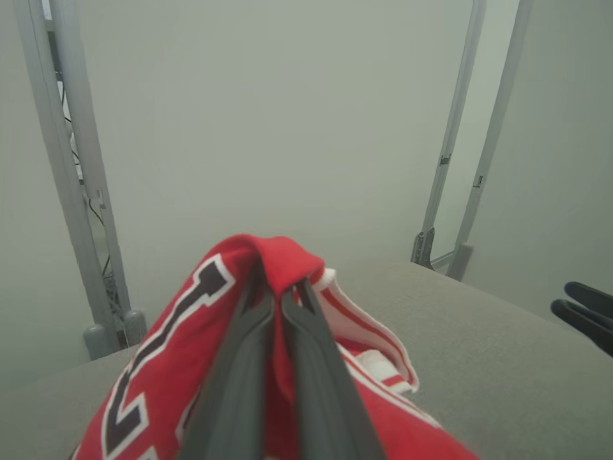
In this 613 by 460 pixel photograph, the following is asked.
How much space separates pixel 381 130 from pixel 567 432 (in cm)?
75.2

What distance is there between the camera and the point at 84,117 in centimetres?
46.7

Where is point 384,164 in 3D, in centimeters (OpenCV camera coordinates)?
(22.9, -19.3, 95.1)

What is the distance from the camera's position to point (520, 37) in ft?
2.71

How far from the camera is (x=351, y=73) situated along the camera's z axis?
0.76 metres

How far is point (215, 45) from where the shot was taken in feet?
1.81

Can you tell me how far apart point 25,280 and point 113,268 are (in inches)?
5.42

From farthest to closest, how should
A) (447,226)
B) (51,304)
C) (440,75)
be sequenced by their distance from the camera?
(447,226) → (440,75) → (51,304)

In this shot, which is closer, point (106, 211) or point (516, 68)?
point (106, 211)

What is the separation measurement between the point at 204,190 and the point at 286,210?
22.0cm

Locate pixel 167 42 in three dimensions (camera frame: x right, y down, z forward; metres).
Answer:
(-0.227, -0.309, 0.505)

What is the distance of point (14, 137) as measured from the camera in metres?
0.41

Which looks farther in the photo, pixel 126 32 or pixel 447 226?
pixel 447 226

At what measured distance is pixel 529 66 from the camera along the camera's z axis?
82.5 centimetres

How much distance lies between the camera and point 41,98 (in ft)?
1.39

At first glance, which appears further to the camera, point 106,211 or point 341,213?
point 341,213

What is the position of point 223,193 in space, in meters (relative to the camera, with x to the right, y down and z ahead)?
(-0.176, -0.078, 0.658)

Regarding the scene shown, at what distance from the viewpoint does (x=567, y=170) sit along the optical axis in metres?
0.79

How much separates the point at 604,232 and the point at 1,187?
1.18 meters

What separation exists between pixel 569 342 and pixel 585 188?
49.5cm

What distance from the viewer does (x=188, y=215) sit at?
626mm

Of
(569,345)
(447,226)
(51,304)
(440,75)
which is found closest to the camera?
(569,345)

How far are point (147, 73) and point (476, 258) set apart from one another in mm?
990
